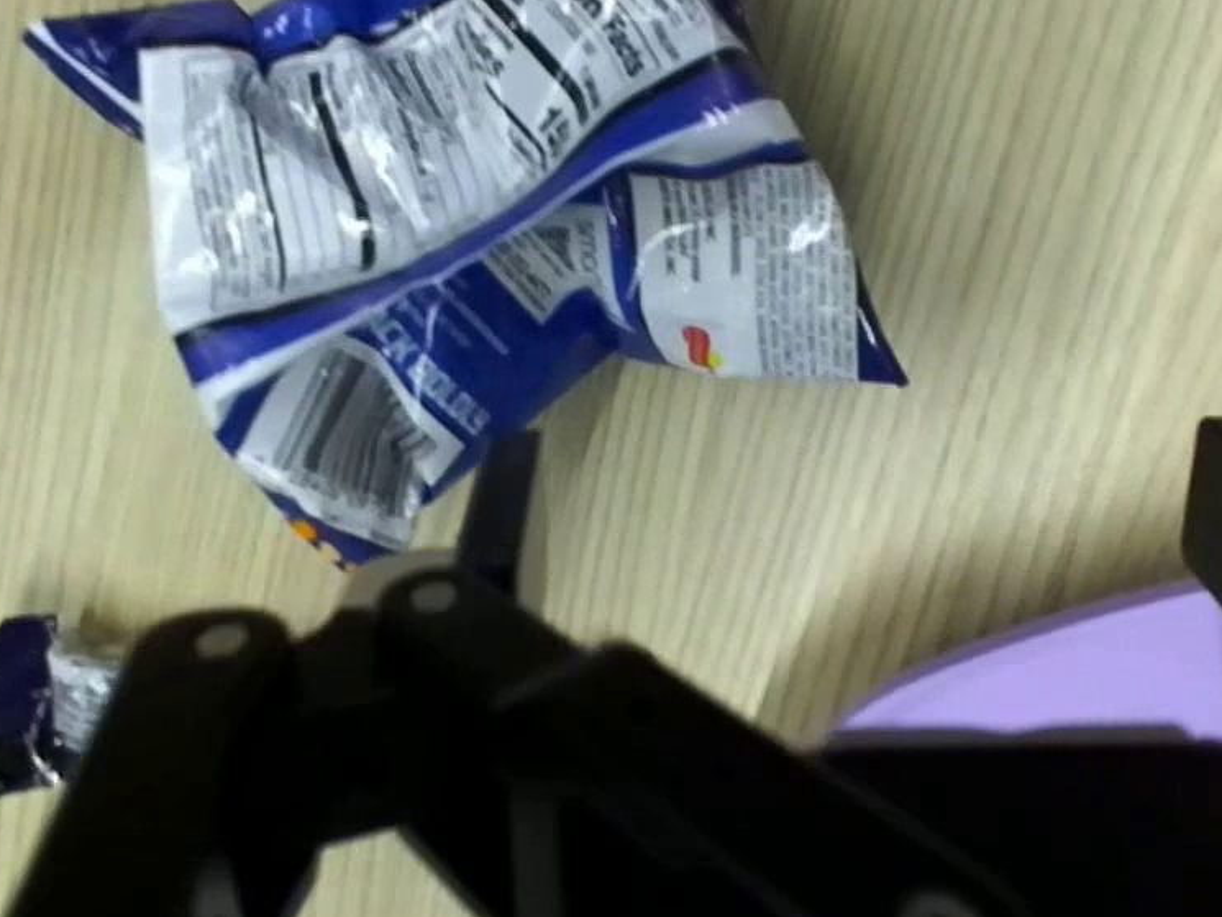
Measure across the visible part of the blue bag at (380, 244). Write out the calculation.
Real size ≈ 11.3 cm
Opposite edges: (174, 340), (759, 69)
Size in the image = √((759 - 174)² + (340 - 69)²) = 645 px
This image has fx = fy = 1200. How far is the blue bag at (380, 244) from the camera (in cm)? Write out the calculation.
Depth = focal length · real size / size in the image = 1200 · 11.3 / 645 = 21.0 cm
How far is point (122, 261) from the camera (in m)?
0.280
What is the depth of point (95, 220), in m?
0.279
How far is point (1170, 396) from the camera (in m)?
0.255
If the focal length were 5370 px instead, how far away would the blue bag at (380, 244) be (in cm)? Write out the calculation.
Depth = focal length · real size / size in the image = 5370 · 11.3 / 645 = 94.1 cm
